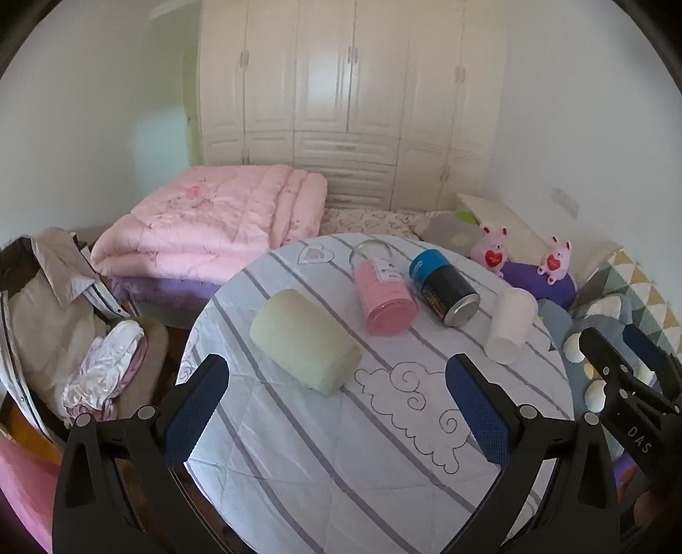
Which side of the white cup @ 517,306, left or right in the camera view, faces away from the pink cup @ 389,304? -> right
Camera's view: is leftward or rightward the way to push the pink cup @ 389,304 so it ends up touching the white cup @ 517,306? -> rightward
